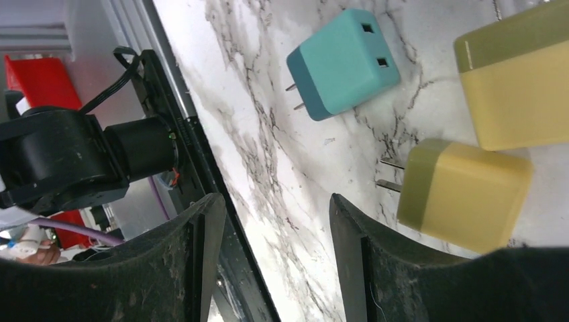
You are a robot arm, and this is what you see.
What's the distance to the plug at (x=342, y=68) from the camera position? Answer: 0.139 metres.
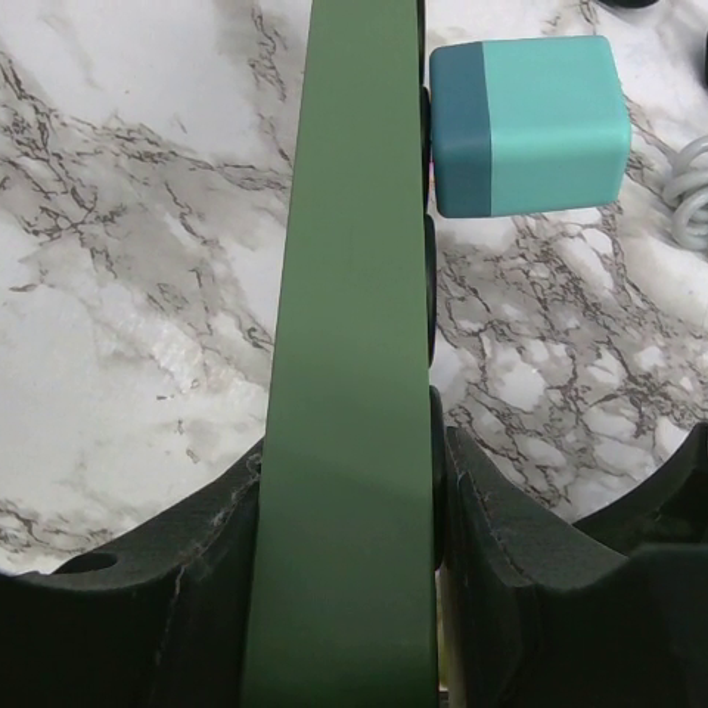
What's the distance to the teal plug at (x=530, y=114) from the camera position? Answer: 0.148 metres.
